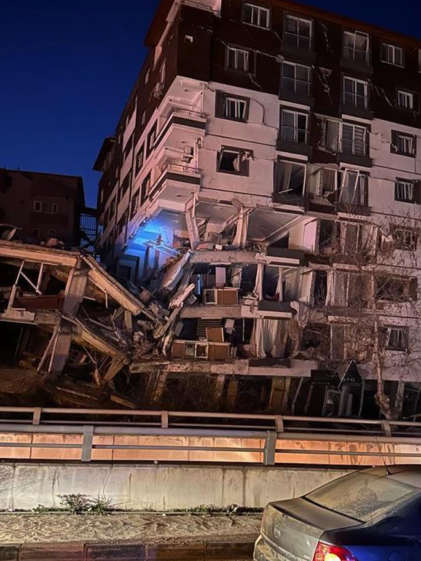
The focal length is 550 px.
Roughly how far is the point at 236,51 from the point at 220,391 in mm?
18529

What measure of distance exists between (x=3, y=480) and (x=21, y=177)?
4262 centimetres

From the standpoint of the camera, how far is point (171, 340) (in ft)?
85.4

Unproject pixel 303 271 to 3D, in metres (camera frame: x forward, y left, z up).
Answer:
(31.44, -5.30, 0.47)

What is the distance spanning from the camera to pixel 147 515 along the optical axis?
30.8 feet

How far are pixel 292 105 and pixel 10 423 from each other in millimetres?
26513

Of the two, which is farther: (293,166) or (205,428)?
(293,166)

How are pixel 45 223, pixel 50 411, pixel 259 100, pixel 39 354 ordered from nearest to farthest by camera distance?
pixel 50 411, pixel 39 354, pixel 259 100, pixel 45 223

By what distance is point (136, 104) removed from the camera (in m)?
40.3

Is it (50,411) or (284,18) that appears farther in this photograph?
(284,18)

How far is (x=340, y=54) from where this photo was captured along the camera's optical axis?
33805 mm

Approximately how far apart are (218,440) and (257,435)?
1.44 meters

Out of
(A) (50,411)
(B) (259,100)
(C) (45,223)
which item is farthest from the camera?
(C) (45,223)

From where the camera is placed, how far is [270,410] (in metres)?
29.0

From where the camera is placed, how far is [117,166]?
4626cm

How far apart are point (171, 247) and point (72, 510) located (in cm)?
2337

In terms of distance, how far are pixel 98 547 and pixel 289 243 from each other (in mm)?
26861

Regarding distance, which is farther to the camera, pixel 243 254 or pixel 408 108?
pixel 408 108

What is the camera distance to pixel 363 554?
449 centimetres

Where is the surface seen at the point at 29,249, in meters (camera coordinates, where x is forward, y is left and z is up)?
(23.16, 7.57, 1.30)

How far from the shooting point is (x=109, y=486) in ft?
31.4

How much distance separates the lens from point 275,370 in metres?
28.9

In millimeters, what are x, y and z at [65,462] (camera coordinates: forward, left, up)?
(9563, 2540, -3198)
